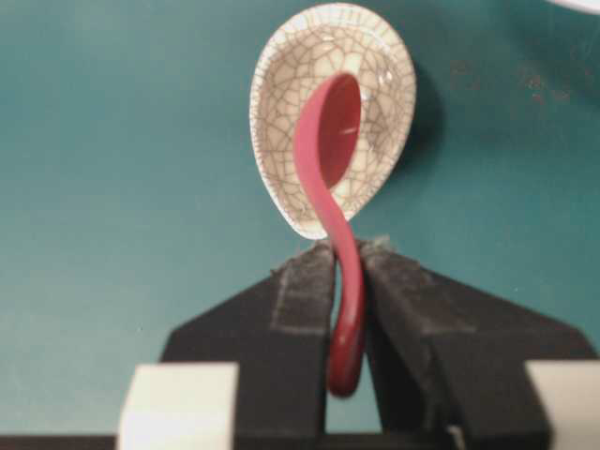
The scene depth at the spot at pixel <418, 154> is 25 centimeters.
By my estimate, the dish at <282, 94> is 24 centimeters from the camera.
The image puts the spot at pixel <522, 297> at a depth of 25 centimeters.
The spot at pixel <32, 298> appears at a camera distance of 27 centimeters.
Relative to the camera, the spot at pixel <110, 128> sits at a depth of 27 centimeters.
The vector from the dish at <282, 94> to the spot at pixel <418, 154> has a length of 6 centimeters.
In camera coordinates, the spot at pixel <348, 430> has a depth of 26 centimeters.
